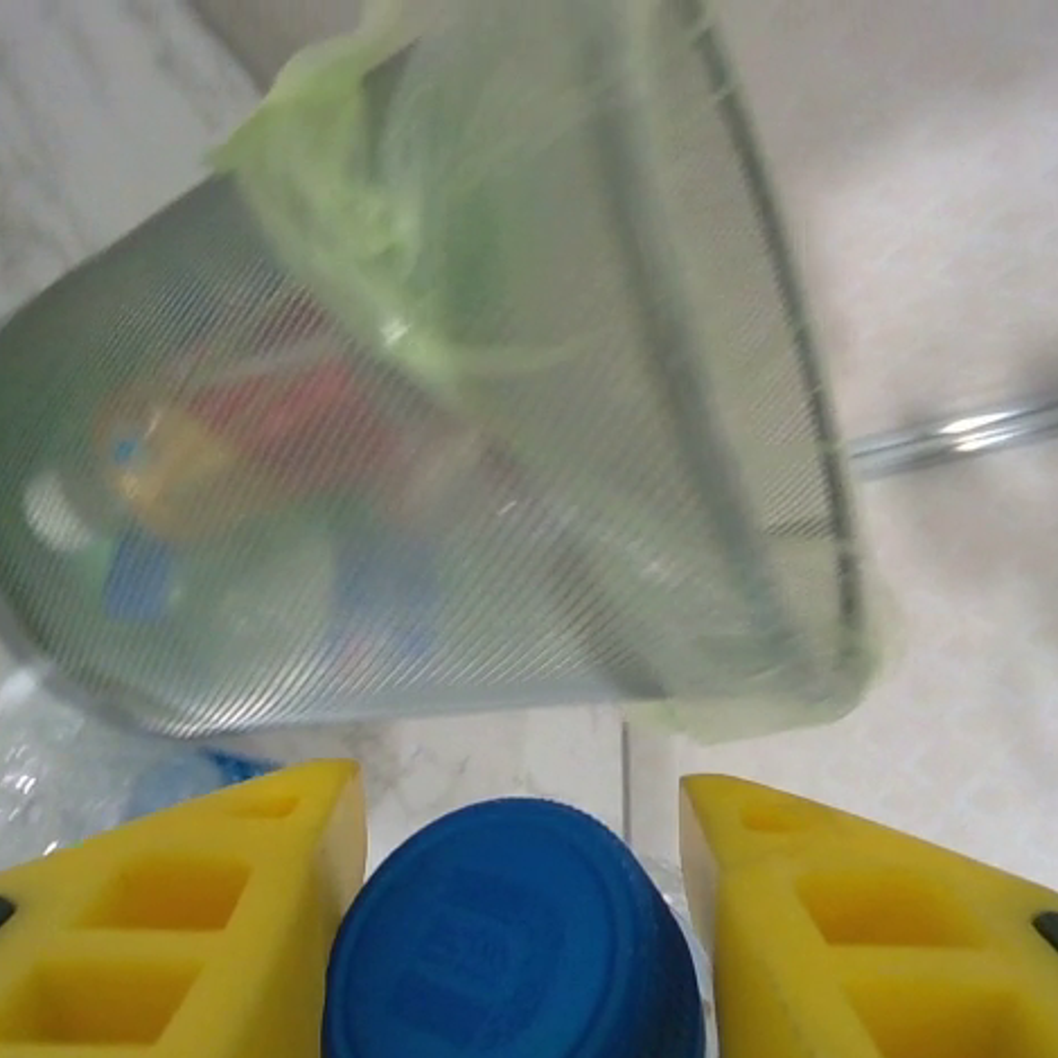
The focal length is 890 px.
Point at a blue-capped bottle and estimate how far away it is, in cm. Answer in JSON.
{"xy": [513, 948], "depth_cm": 7.5}
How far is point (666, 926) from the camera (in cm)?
7.8
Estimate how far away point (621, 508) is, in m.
0.20
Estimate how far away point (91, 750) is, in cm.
35.4
